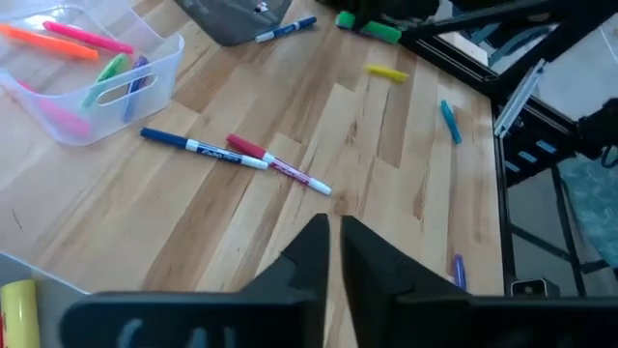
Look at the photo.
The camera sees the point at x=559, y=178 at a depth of 228.3 cm.
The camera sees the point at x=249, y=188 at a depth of 34.5 cm.
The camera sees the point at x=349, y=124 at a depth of 45.2 cm.
